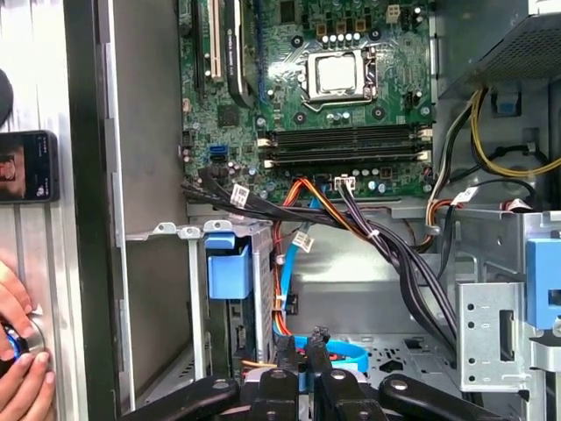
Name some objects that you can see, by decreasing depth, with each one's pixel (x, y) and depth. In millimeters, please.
black smartphone: [29, 169]; 384 mm
green motherboard: [275, 93]; 345 mm

